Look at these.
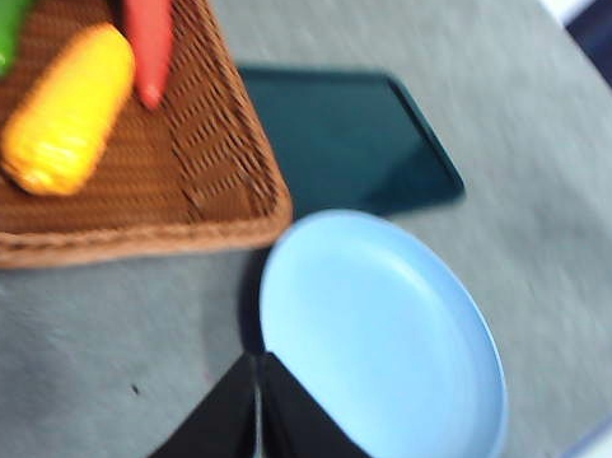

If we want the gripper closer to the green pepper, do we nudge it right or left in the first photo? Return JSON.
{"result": "left"}
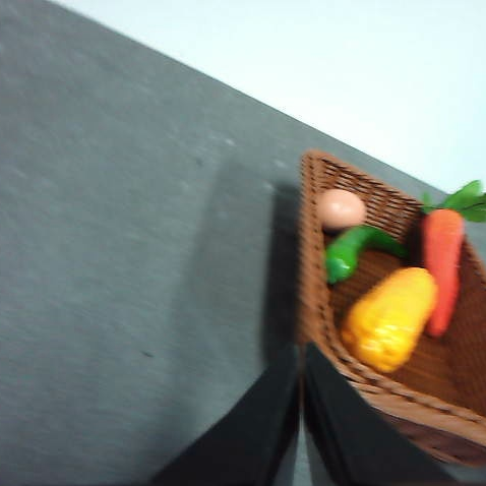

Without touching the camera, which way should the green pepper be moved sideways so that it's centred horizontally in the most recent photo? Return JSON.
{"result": "left"}
